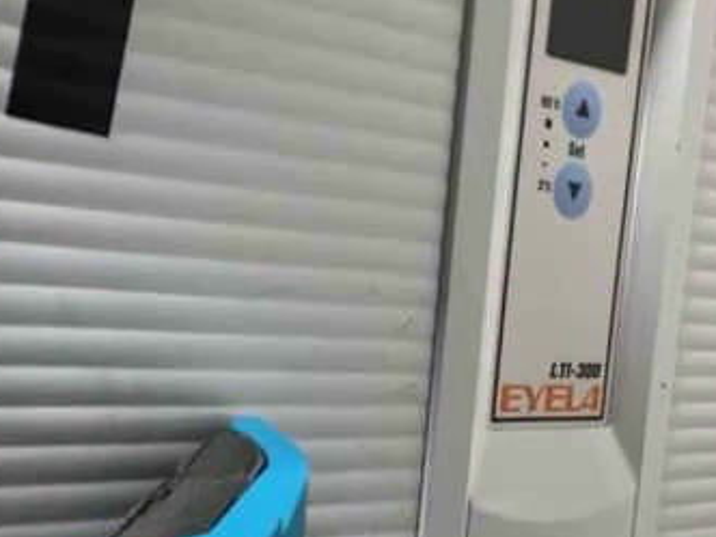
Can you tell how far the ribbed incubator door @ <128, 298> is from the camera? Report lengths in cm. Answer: ~11.7 centimeters
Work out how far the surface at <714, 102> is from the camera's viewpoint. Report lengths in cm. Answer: ~16.8 centimeters
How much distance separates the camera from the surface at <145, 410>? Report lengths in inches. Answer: ~4.7 inches
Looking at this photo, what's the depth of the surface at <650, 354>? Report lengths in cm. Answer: ~16.5 centimeters
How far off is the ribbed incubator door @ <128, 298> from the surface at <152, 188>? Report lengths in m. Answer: ~0.014 meters
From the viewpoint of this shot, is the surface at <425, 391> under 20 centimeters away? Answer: yes
